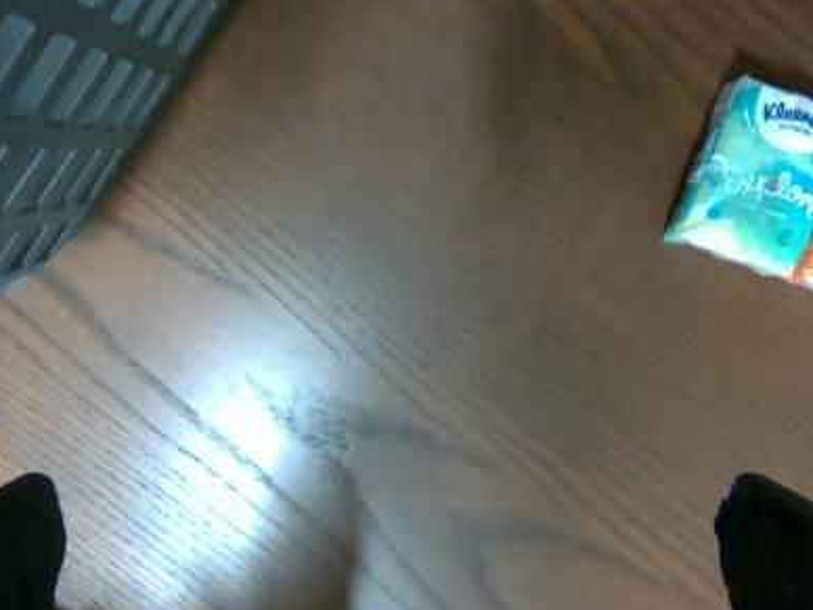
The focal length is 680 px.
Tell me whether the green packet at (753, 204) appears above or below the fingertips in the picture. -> The green packet at (753, 204) appears above the fingertips in the picture.
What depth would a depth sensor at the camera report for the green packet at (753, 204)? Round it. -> The green packet at (753, 204) sits 28 cm from the camera.
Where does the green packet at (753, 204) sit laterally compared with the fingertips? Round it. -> With respect to the gripper tips, the lateral displacement of the green packet at (753, 204) is 16 cm right.
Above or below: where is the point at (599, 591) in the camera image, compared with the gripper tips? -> The point at (599, 591) appears below the gripper tips in the camera image.
